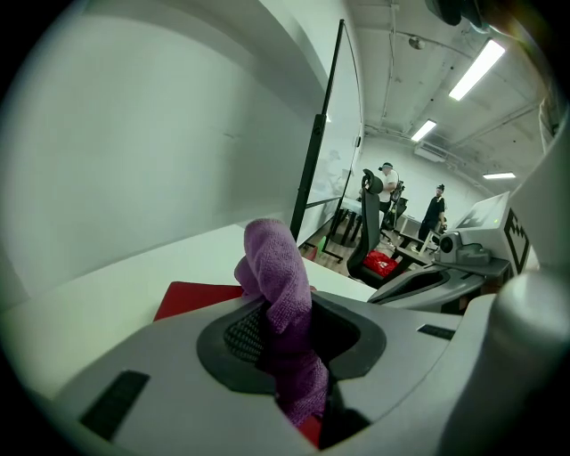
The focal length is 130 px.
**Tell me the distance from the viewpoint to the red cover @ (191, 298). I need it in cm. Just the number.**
10.2

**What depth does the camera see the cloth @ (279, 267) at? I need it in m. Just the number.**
0.085

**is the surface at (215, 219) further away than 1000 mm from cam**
No.

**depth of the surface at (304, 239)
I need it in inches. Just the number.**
73.3

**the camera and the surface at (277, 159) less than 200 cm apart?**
Yes.

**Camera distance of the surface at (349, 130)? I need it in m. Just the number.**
0.737

